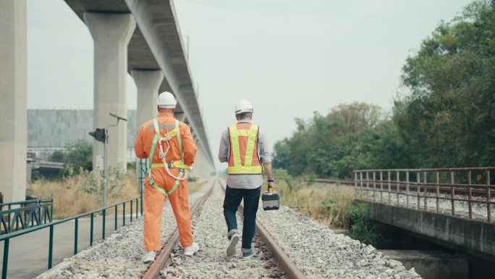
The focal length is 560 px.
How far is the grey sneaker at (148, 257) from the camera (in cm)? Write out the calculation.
Edges: (142, 257), (155, 257)
Physical span across the view ~ 18.7 cm
Span in pixels = 155 - 142 = 13 px
Depth = focal length * physical span / span in pixels = 560 * 18.7 / 13 = 805.5 cm
